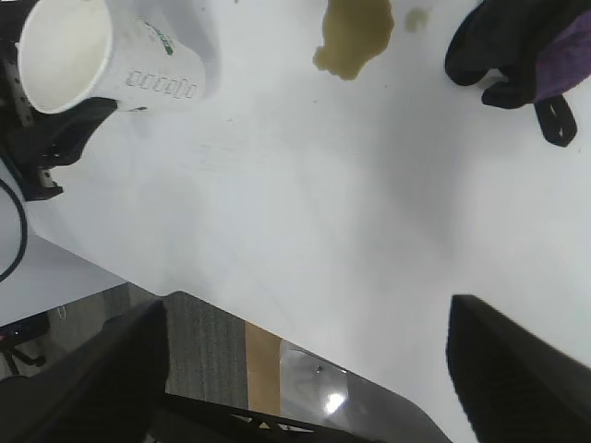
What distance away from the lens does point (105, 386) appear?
0.087 metres

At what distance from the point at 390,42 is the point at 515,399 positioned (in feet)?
0.993

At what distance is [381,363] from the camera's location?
404 mm

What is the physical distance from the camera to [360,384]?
428 millimetres

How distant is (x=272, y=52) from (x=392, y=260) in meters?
0.208

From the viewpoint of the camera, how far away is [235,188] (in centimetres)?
47.7

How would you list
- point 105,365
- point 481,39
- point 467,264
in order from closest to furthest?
point 105,365, point 481,39, point 467,264

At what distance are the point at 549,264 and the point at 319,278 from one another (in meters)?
0.188

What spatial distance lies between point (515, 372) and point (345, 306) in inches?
13.10

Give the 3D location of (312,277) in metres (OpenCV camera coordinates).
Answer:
(0.013, 0.061, 0.434)

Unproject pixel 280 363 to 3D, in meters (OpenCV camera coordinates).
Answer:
(-0.019, 0.157, 0.489)

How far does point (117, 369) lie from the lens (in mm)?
92

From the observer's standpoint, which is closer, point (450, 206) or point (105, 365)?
point (105, 365)

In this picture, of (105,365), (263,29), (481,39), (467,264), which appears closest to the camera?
(105,365)

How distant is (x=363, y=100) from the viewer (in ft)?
1.215

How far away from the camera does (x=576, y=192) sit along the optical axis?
0.294 m

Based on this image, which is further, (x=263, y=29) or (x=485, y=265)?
(x=263, y=29)

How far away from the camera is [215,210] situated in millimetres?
500

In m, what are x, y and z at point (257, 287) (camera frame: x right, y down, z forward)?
(-0.042, 0.078, 0.482)

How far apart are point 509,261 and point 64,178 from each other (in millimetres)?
621

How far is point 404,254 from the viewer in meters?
0.373

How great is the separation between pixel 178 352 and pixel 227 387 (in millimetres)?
298

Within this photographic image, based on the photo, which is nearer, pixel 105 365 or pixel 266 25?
pixel 105 365
